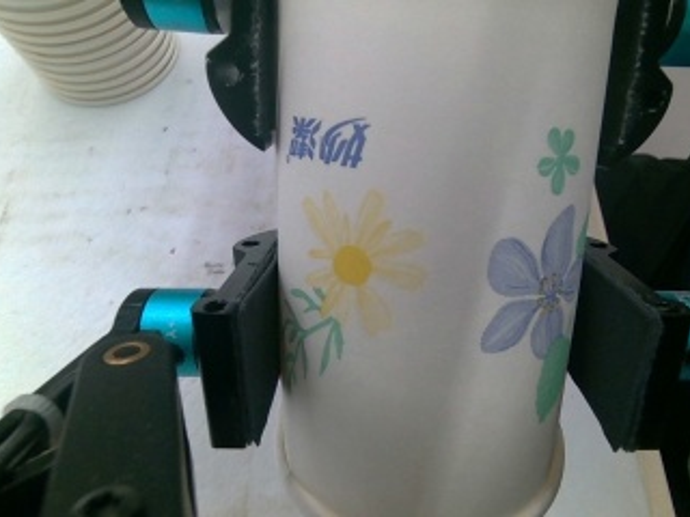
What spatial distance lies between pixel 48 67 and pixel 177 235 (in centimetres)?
10.5

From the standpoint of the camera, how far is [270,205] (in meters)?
0.22

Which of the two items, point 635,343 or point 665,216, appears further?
point 665,216

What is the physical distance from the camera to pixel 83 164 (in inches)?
9.14

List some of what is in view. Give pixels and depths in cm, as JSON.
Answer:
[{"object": "cup", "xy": [406, 268], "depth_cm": 6.2}]

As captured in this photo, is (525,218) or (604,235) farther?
(604,235)

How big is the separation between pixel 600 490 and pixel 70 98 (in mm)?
296

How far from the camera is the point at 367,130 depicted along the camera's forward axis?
0.06 m

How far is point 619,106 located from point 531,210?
1.47 inches

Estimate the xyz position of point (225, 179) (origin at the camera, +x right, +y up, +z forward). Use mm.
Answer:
(-56, 37, 224)

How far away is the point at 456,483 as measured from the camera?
0.227 feet

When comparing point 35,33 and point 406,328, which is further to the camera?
point 35,33

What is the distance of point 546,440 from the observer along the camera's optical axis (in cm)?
7.6

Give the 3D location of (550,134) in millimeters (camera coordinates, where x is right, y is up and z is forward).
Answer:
(27, 16, 59)

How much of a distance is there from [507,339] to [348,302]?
0.91 inches

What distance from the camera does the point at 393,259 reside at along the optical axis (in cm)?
6.2

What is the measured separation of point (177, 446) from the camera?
50 millimetres

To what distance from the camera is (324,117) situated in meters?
0.06
